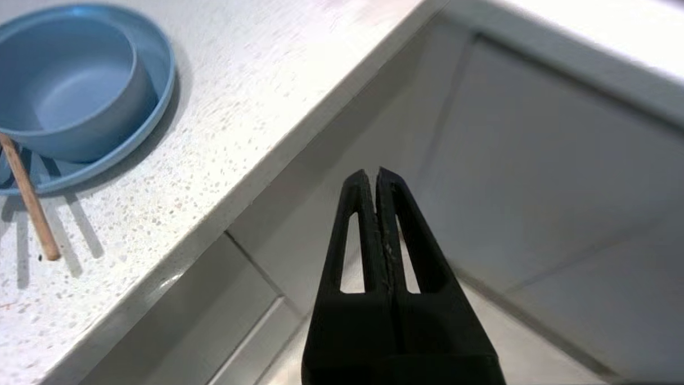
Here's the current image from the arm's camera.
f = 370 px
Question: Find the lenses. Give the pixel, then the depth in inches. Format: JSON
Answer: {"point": null, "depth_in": null}

Question: Quick one: depth of the spot at x=568, y=60 in inches? Format: JSON
Answer: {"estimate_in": 14.6}

